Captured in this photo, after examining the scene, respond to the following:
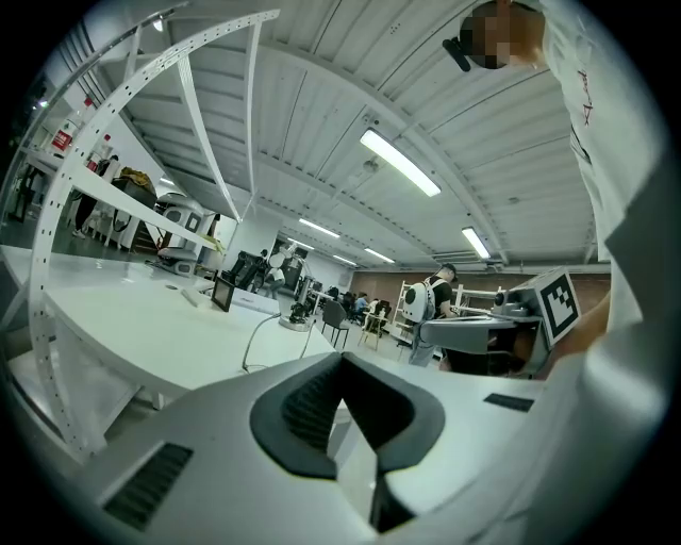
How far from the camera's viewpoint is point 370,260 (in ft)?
16.760

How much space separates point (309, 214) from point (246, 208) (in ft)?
9.173

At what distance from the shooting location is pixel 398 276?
512.5 centimetres

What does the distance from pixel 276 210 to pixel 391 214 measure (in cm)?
320.4

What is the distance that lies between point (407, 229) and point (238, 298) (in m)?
3.706

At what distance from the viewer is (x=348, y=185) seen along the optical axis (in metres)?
2.811

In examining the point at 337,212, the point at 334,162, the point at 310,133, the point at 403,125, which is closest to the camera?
the point at 403,125

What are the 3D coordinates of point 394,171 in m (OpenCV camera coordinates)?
(0.833, -1.471, 2.151)

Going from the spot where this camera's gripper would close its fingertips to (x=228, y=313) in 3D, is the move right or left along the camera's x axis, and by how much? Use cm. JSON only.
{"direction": "left", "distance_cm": 43.7}

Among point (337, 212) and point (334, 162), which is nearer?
point (334, 162)

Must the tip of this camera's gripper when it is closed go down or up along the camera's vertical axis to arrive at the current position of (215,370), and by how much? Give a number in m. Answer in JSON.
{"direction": "down", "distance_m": 0.136}

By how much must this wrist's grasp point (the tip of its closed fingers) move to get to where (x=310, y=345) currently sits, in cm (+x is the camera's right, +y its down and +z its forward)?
(-11.3, 22.3, 43.1)

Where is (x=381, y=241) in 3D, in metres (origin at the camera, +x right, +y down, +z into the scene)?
(1.283, -0.843, 4.752)

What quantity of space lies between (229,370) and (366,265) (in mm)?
5160

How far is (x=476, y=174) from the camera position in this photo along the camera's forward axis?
157.2 centimetres

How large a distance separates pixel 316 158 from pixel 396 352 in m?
4.345

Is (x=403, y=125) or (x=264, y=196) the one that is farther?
(x=264, y=196)

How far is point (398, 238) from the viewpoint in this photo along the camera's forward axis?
4.234m

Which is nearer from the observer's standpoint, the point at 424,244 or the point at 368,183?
the point at 368,183

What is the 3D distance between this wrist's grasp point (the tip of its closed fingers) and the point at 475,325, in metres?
0.124

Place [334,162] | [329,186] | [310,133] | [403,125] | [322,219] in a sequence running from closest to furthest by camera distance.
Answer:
[403,125] → [310,133] → [334,162] → [329,186] → [322,219]

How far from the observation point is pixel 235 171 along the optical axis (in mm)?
1416

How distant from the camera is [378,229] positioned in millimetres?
4124

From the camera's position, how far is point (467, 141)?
1227 mm

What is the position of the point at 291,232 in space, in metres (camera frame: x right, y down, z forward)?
(-1.472, -1.107, 4.726)

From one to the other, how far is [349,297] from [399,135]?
393.4 cm

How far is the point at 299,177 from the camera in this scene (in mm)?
2688
